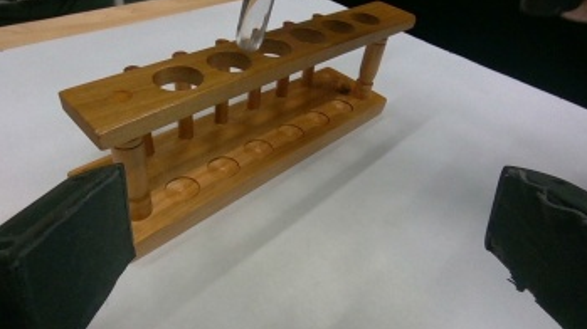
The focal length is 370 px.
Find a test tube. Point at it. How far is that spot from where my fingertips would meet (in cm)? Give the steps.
Where the fingertips would meet: at (305, 189), depth: about 11.4 cm
Test tube: at (254, 31), depth: about 17.5 cm
Forward = object depth - fingertip depth = 17.5 - 11.4 = 6.1 cm
Right of the fingertips: about -1.9 cm
Down from the fingertips: about -7.2 cm
Total distance = sqrt(forward^2 + right^2 + down^2) = sqrt(6.1^2 + (-1.9)^2 + (-7.2)^2) = 9.6 cm
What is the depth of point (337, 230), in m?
0.220
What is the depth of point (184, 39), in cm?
38.1
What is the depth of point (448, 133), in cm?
31.4
